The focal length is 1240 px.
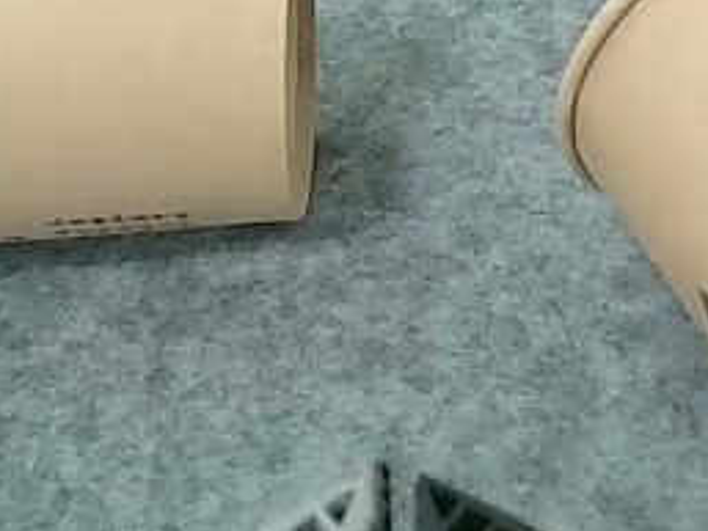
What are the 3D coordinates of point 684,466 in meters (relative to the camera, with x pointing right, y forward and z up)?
(0.053, 0.194, -0.032)

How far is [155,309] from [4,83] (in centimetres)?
5.1

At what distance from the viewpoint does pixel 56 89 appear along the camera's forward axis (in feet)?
0.644

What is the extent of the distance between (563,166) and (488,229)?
21mm

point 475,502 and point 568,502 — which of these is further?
point 568,502

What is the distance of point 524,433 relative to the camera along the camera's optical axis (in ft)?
0.663

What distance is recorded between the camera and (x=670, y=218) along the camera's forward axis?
167 mm

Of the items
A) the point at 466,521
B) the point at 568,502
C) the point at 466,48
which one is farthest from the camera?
the point at 466,48

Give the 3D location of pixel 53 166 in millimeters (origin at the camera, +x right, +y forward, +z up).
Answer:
(-46, 202, 15)

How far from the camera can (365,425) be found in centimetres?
20.7

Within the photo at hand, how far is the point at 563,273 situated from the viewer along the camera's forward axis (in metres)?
0.219

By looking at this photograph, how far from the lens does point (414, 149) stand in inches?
9.51

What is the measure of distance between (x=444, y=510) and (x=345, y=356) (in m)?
0.088

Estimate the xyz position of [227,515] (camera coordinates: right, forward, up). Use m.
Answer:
(-0.020, 0.204, -0.040)

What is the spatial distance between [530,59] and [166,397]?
0.323 feet

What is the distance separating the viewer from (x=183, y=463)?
21.1 centimetres

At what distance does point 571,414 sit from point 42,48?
0.100 m

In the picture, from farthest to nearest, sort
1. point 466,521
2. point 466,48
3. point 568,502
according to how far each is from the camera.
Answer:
point 466,48 > point 568,502 > point 466,521

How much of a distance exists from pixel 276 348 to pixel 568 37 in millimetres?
91

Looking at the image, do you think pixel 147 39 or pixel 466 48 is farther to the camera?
pixel 466 48

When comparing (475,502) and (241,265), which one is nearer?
(475,502)

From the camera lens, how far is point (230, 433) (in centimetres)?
21.2

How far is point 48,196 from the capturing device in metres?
0.207
